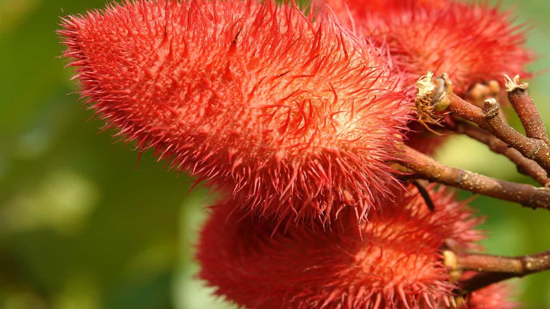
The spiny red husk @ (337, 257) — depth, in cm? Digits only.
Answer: 11.9
